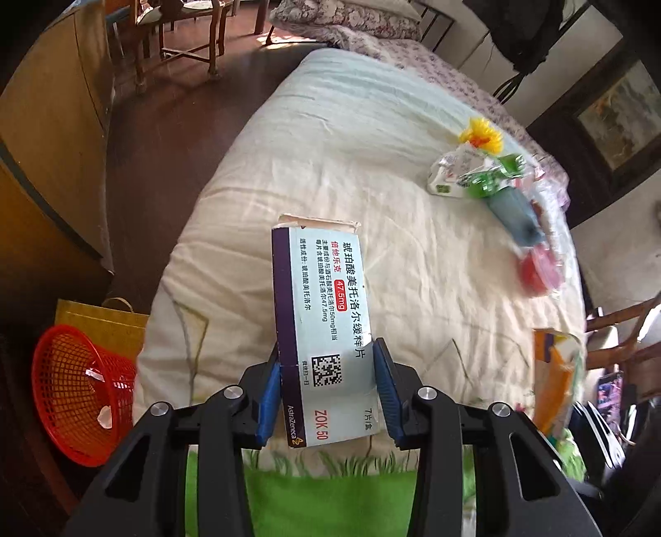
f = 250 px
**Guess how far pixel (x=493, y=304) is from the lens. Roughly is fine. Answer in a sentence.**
I'd say 7 inches.

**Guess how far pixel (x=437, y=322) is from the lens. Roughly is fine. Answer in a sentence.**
I'd say 6 inches.

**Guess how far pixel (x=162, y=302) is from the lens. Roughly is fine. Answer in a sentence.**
I'd say 5 inches.

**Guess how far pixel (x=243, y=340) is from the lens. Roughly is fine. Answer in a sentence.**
I'd say 5 inches.

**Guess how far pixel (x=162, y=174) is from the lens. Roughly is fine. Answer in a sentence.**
I'd say 26 inches.

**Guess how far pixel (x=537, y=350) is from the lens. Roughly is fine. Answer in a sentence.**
I'd say 5 inches.

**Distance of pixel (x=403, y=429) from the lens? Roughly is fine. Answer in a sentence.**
Pixel (x=403, y=429) sits about 3 inches away.

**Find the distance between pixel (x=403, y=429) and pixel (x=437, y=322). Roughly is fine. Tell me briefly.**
Close to 4 inches.

